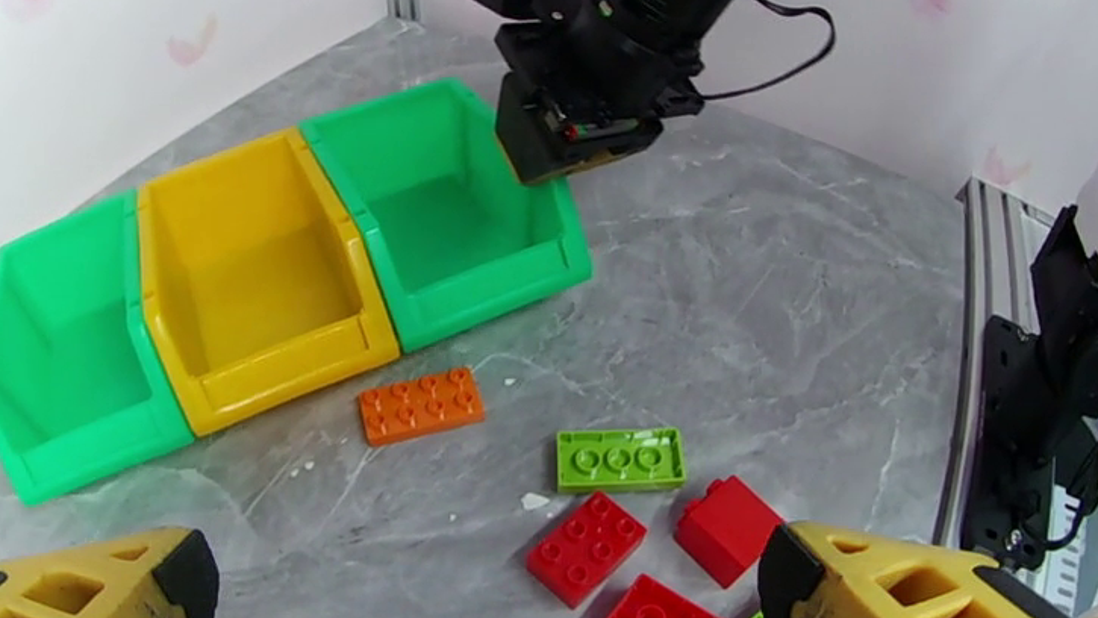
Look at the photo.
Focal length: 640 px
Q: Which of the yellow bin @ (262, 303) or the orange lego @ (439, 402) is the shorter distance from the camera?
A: the orange lego
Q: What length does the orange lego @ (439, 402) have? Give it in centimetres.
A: roughly 6.2 cm
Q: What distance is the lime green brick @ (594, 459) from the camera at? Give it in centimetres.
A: roughly 30.4 cm
